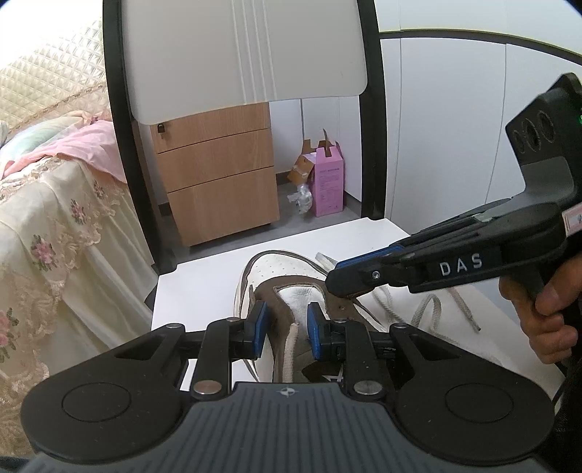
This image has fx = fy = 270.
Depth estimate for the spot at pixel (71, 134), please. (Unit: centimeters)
57 cm
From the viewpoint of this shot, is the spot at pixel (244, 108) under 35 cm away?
No
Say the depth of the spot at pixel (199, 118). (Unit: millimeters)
775 mm
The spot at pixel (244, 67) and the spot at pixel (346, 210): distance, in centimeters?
102 cm
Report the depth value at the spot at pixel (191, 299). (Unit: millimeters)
292 mm
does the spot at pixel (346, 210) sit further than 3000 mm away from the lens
No
